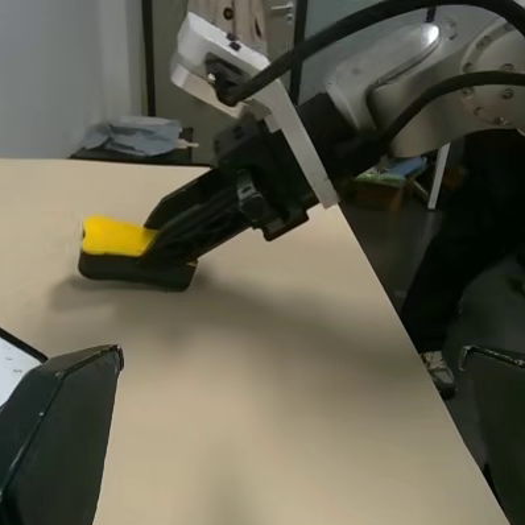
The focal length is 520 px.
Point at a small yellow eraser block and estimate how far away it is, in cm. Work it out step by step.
Position in the image: (107, 236)
Opposite edges: (84, 234), (153, 239)
Span in the image = √((153 - 84)² + (239 - 234)²) = 69 px
Physical span ≈ 4.0 cm
Depth = focal length · physical span / span in the image = 520 · 4.0 / 69 = 30.1 cm
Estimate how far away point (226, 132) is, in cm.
28.4
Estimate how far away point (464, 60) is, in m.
0.236
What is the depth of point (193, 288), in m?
0.331
